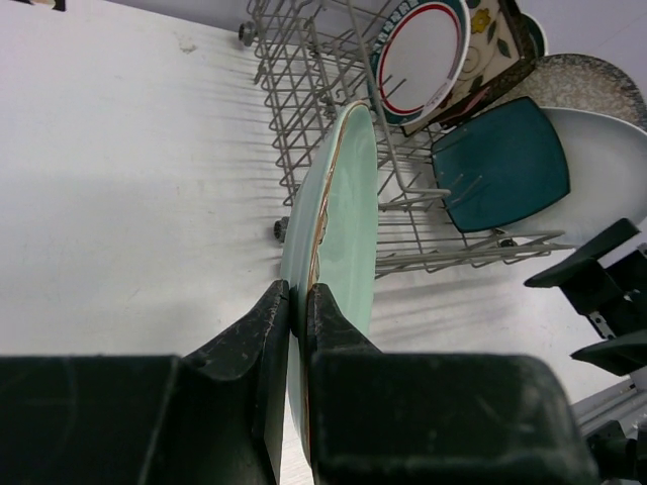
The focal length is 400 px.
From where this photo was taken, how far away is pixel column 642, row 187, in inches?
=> 20.2in
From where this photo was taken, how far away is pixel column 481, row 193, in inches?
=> 24.9in
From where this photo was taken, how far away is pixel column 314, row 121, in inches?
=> 24.6in
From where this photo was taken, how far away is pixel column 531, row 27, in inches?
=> 25.6in
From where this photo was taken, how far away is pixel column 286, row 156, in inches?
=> 23.0in
